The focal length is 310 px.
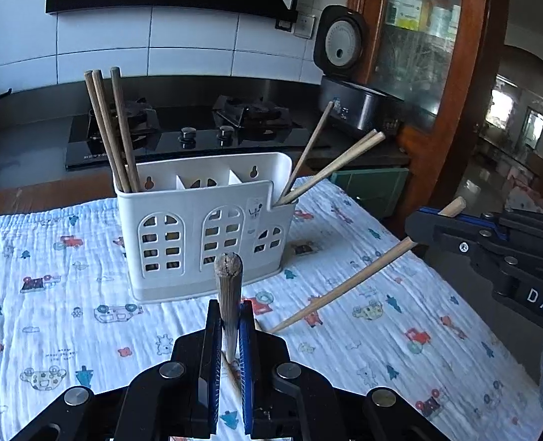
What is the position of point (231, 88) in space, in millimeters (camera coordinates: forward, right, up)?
(1122, -144, 517)

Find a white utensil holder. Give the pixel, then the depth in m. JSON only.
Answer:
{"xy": [203, 228], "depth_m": 0.291}

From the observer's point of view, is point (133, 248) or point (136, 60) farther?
point (136, 60)

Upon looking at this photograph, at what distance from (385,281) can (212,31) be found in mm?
1026

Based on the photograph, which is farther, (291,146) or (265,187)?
(291,146)

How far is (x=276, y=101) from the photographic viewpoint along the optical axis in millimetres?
1245

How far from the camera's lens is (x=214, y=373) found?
0.08m

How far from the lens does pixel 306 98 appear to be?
1.31m

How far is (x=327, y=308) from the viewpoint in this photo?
14.10 inches

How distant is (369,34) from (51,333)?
144.5cm

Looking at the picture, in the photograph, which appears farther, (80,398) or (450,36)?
(450,36)

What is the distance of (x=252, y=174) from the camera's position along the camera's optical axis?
0.36 m

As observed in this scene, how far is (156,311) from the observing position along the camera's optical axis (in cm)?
31.1

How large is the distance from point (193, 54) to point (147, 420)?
1.17 meters

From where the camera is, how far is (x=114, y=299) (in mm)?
308

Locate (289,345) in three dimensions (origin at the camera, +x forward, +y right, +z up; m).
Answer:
(0.306, 0.022, -0.131)

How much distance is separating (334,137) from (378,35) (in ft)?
1.90

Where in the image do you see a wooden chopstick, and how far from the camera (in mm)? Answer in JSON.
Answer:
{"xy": [229, 281], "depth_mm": 105}

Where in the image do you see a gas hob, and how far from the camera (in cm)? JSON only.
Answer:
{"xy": [187, 129], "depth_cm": 76.0}

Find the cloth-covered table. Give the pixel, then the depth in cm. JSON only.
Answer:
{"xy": [28, 308], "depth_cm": 26.1}

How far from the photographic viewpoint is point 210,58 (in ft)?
3.38
